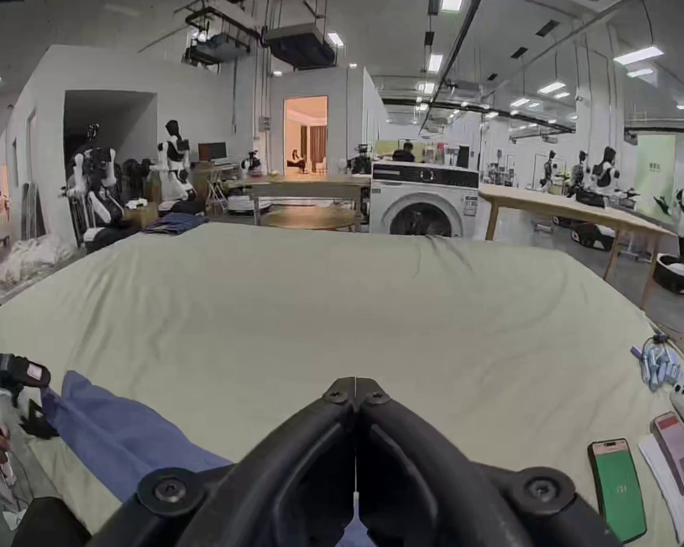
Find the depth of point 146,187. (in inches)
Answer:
147.2
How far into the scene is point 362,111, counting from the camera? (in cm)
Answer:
545.7
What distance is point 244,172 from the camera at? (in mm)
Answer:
3553
